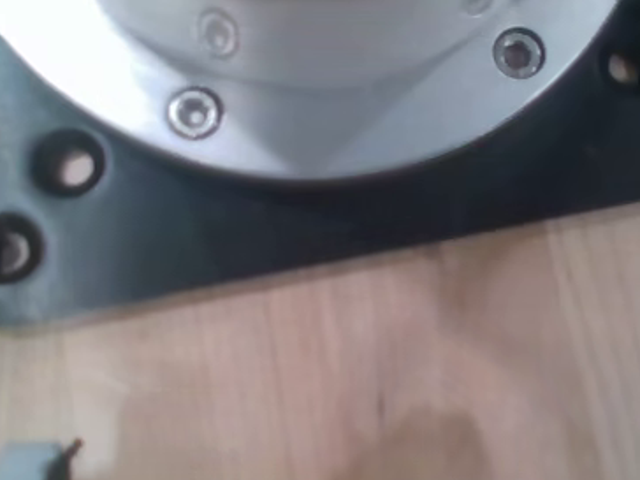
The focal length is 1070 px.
### The spot at (461, 44) is how far from the camera? Tell me briefly.
Around 0.130 metres.

### The spot at (565, 303) is how far from the camera? Tell me briefly.
Around 0.187 metres.

### The spot at (574, 16) is how far from the camera? Tell me briefly.
Around 0.168 metres.

### The spot at (326, 176) is how far from the camera? Tell me briefly.
Around 0.167 metres.

